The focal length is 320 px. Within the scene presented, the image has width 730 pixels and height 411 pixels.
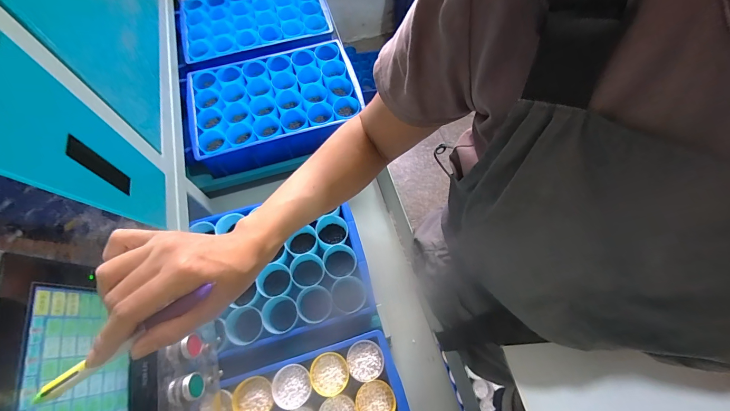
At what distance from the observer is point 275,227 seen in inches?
12.28

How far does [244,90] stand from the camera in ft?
2.555

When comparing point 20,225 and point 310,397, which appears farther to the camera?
point 310,397

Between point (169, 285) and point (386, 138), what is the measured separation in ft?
0.830

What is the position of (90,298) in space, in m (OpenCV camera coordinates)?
(-0.253, 0.086, 0.292)

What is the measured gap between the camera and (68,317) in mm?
270

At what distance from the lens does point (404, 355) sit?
669 millimetres

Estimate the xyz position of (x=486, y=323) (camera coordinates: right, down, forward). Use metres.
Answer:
(0.143, 0.140, 0.376)

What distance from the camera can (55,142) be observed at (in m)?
0.382

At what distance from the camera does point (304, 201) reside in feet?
1.098

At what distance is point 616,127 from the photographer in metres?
0.165

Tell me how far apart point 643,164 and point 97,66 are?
0.639 metres

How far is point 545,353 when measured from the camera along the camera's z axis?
1.103 ft

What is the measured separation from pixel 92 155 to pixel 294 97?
45.2 cm

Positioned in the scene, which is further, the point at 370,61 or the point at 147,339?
the point at 370,61

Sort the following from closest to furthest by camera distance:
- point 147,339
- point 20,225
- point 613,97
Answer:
point 613,97, point 147,339, point 20,225

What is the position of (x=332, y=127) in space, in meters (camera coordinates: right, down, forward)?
(-0.075, -0.182, 0.738)

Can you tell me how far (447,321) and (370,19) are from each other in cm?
173.8

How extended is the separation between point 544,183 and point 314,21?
869 mm

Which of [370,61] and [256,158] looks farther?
[370,61]

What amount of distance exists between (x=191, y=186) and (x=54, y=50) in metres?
0.311

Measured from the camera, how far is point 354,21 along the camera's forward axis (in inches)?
66.31

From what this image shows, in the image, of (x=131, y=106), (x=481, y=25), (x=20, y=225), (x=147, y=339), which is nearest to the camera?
(x=481, y=25)
